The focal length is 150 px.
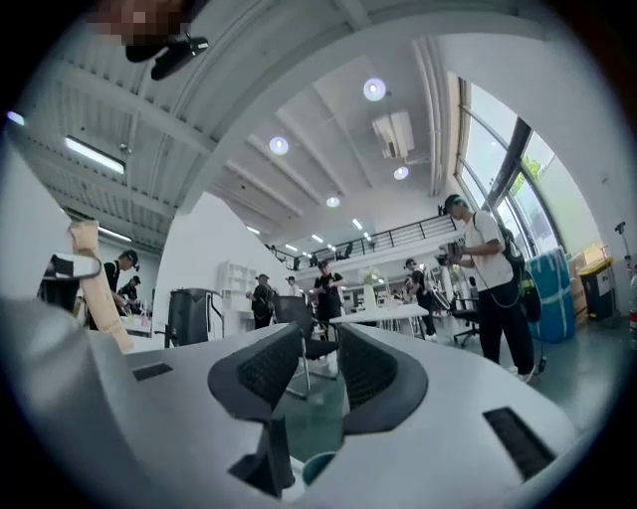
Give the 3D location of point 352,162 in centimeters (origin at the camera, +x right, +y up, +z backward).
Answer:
(137.5, 367.3, -558.5)

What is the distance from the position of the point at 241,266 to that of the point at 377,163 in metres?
6.206

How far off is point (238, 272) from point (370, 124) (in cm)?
602.8

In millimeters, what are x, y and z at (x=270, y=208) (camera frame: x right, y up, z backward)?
(-2619, 2332, -7667)

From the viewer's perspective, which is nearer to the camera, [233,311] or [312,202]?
[233,311]

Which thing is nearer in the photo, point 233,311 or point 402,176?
point 233,311

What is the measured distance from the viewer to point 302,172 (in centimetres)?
602.5

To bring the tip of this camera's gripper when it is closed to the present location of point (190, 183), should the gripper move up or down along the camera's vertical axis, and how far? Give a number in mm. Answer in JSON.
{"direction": "up", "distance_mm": 1074}

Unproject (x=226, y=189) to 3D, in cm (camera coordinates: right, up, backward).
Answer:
(-414.6, 279.6, -583.2)

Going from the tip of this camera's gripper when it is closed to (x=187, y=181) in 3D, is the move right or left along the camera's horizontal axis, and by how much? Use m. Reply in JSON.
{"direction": "left", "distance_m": 2.079}

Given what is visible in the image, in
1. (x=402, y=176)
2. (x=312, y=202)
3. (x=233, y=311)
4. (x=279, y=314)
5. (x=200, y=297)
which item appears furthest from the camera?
(x=312, y=202)

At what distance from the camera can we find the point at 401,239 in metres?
5.778

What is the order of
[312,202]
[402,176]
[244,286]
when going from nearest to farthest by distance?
[244,286], [402,176], [312,202]

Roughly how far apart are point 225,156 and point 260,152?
4473 mm

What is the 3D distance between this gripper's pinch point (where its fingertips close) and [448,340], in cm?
324.7

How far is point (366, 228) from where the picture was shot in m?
7.085

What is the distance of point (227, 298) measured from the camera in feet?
10.267

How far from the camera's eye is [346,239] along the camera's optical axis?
7.964 metres

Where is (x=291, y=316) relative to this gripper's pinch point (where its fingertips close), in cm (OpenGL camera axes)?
(-30.7, -67.1, -148.2)

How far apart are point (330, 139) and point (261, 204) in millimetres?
4574

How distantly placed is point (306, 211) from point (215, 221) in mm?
5614

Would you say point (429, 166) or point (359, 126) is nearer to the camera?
point (359, 126)

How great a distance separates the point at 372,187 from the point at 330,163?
8.029 feet

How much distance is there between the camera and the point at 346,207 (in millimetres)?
7306

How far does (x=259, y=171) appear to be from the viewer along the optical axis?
221.79 inches

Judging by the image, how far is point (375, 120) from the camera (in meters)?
3.260

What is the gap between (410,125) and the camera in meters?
3.241
